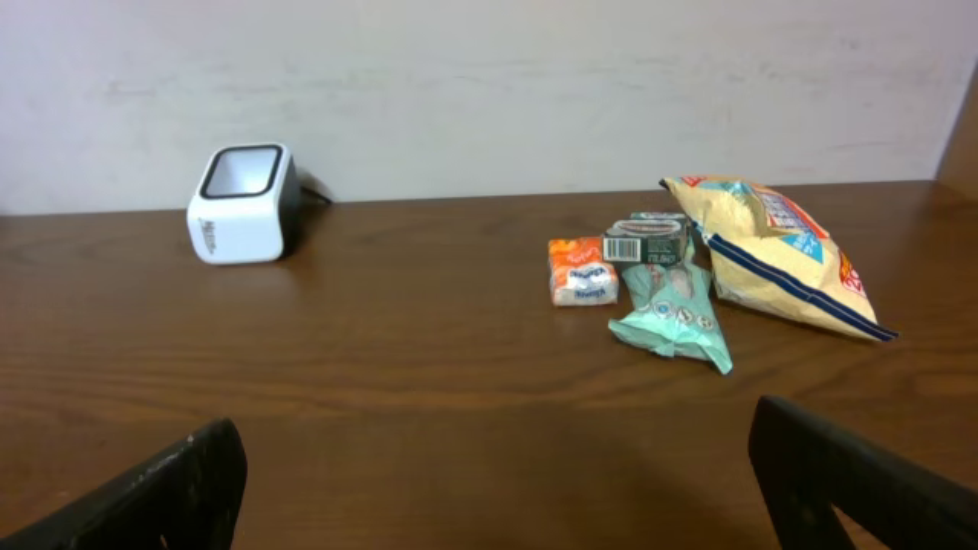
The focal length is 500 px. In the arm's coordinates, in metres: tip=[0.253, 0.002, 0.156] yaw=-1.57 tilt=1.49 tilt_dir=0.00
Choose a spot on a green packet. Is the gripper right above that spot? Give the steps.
Green packet: at (670, 327)
Spot straight below the gripper: below the picture
Error right in the picture ≈ 0.121 m
Error up in the picture ≈ 0.212 m
Picture right, in the arm's axes = (cos(yaw), sin(yaw)) = (cos(-1.57), sin(-1.57)) = (0.001, -1.000)
Picture up, in the arm's axes = (-sin(yaw), cos(yaw)) = (1.000, 0.001)
Move = error right × picture right + error up × picture up = 0.121 × (0.001, -1.000) + 0.212 × (1.000, 0.001) = (0.212, -0.121) m
Target = tip + move = (0.253, 0.002) + (0.212, -0.121) = (0.465, -0.119) m
Distance to move = √(0.212² + (-0.121)²) = 0.244 m
Lined up (within 0.02 m)? 0.244 ≥ 0.02, so no
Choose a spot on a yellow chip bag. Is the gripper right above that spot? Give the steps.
Yellow chip bag: at (786, 274)
Spot straight below the gripper: below the picture
Error right in the picture ≈ 0.208 m
Error up in the picture ≈ 0.239 m
Picture right, in the arm's axes = (cos(yaw), sin(yaw)) = (cos(-1.57), sin(-1.57)) = (0.001, -1.000)
Picture up, in the arm's axes = (-sin(yaw), cos(yaw)) = (1.000, 0.001)
Move = error right × picture right + error up × picture up = 0.208 × (0.001, -1.000) + 0.239 × (1.000, 0.001) = (0.239, -0.208) m
Target = tip + move = (0.253, 0.002) + (0.239, -0.208) = (0.492, -0.206) m
Distance to move = √(0.239² + (-0.208)²) = 0.317 m
Lined up (within 0.02 m)? 0.317 ≥ 0.02, so no
